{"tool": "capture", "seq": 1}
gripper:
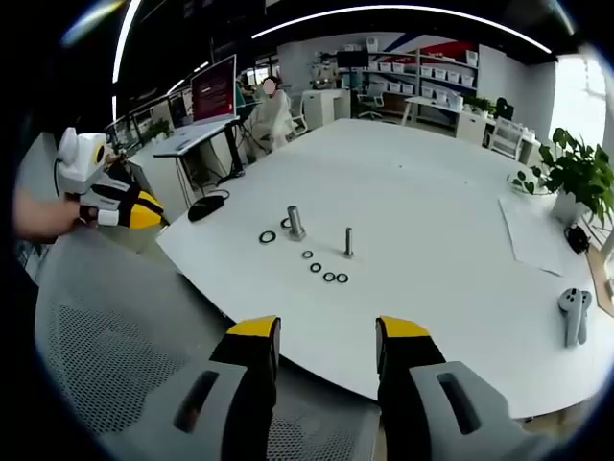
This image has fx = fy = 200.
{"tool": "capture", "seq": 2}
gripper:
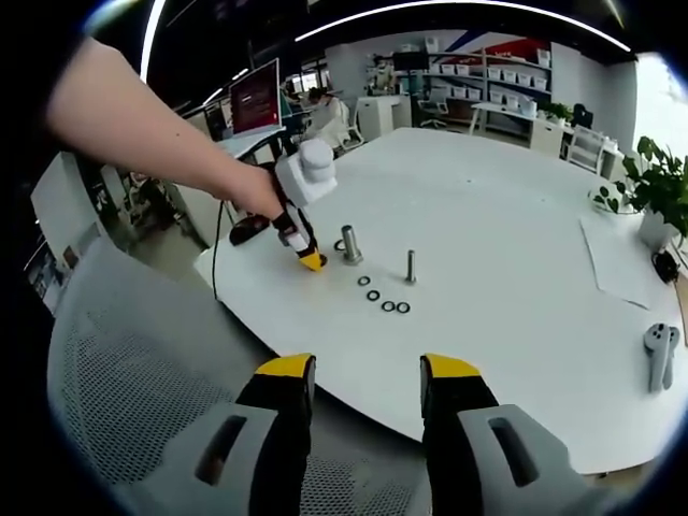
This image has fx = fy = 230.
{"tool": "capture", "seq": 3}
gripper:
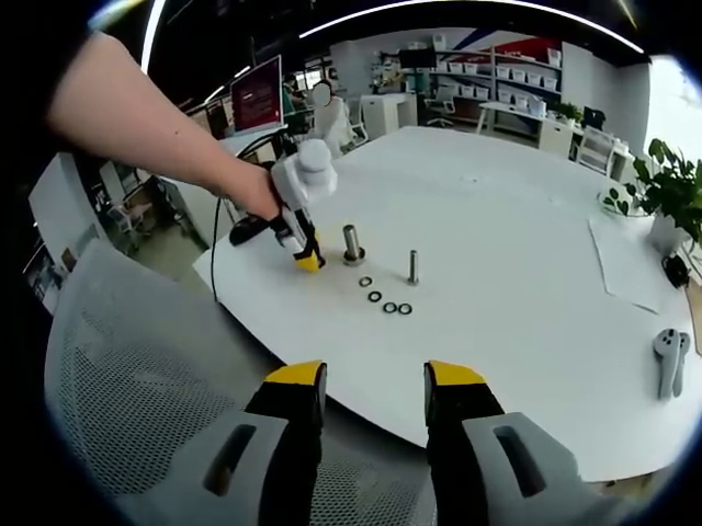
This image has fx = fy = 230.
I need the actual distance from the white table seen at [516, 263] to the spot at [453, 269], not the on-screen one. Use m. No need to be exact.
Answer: 0.12 meters
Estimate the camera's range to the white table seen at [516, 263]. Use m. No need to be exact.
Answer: 0.33 meters
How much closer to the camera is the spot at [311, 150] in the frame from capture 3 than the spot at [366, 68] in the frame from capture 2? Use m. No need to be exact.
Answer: 3.61 meters
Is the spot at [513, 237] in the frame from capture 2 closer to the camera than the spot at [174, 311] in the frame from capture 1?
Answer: nope
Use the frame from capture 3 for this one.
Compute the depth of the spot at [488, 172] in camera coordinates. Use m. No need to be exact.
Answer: 0.59 meters
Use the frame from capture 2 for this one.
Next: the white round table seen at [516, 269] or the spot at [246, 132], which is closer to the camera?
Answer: the white round table seen at [516, 269]
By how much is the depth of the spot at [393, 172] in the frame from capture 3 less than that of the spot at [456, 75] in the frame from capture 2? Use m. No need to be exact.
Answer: 3.04 meters
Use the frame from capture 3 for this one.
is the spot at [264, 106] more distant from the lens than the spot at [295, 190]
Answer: yep
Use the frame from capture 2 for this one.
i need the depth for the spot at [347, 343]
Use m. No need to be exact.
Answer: 0.28 meters
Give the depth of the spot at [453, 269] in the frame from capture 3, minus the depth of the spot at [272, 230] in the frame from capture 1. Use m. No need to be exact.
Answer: -0.07 meters
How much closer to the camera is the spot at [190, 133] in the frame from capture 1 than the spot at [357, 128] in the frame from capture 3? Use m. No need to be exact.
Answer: 1.64 meters
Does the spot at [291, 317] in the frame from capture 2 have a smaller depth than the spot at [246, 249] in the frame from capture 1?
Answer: yep
